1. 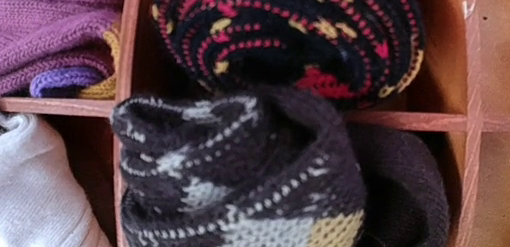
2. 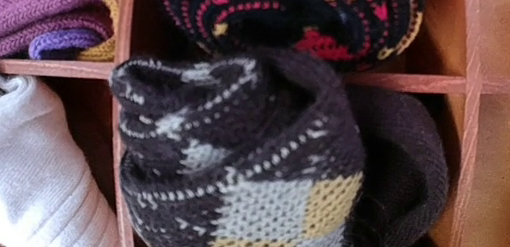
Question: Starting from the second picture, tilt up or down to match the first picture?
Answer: Up.

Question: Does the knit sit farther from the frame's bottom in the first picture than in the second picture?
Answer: No.

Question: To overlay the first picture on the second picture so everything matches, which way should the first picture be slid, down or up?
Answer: Up.

